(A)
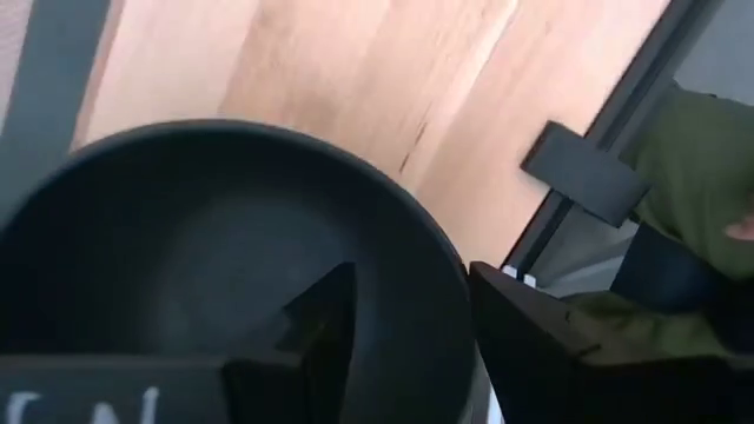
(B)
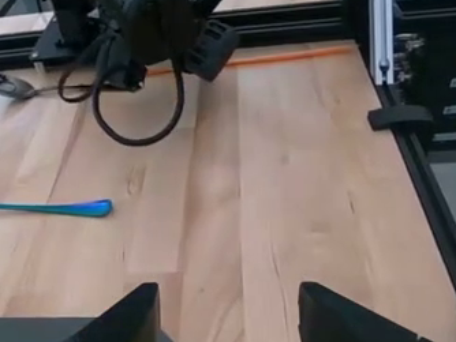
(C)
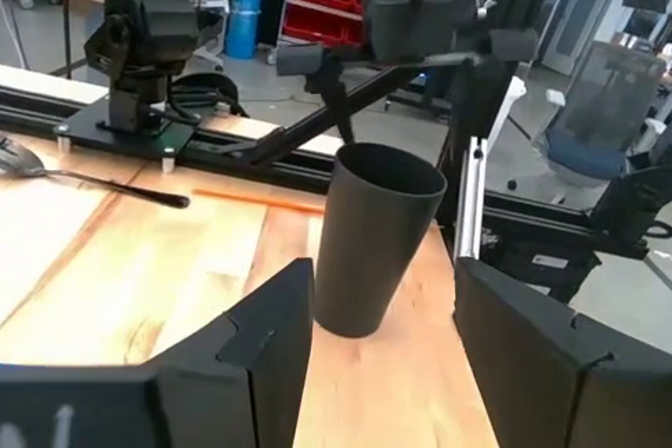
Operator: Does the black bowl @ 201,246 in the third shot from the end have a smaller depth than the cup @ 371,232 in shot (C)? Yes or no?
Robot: Yes.
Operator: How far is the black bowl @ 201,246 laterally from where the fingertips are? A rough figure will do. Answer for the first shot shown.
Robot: 8 centimetres to the left.
